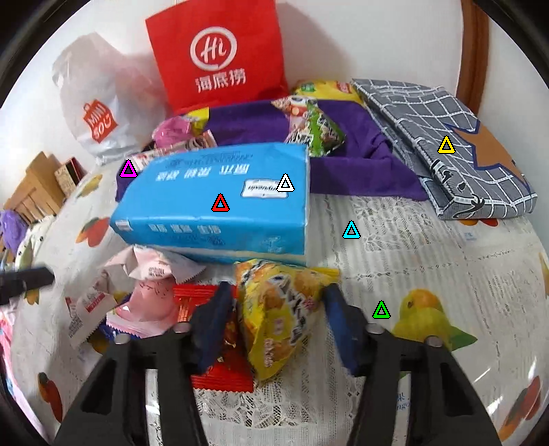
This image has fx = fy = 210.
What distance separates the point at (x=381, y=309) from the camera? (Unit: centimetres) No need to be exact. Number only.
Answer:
12
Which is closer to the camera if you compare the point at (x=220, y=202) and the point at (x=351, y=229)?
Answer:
point at (x=220, y=202)
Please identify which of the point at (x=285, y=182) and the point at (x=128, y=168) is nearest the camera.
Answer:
point at (x=285, y=182)
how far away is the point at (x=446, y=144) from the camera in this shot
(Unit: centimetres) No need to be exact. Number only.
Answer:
21
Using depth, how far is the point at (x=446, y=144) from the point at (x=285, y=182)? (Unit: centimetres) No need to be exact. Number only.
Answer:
27
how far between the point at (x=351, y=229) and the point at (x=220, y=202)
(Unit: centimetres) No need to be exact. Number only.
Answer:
11
